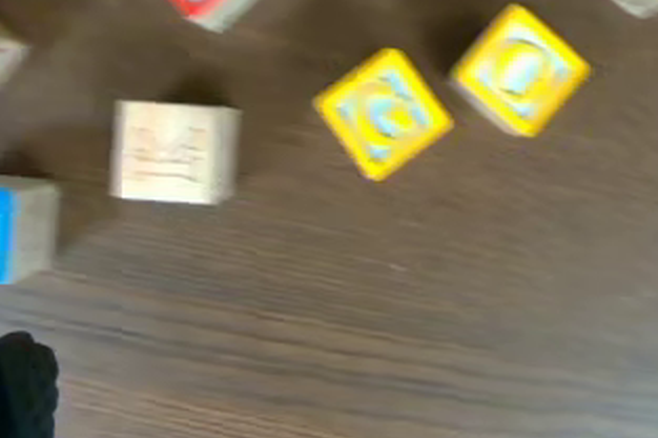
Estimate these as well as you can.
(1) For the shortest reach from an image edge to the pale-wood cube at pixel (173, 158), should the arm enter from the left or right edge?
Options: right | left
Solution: left
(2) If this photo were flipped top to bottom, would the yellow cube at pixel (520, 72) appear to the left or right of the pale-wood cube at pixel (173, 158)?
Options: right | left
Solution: right
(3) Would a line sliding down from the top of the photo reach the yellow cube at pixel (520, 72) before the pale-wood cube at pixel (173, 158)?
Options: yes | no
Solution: yes
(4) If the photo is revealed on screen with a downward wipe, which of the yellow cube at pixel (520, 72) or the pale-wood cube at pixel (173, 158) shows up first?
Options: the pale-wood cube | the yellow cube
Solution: the yellow cube
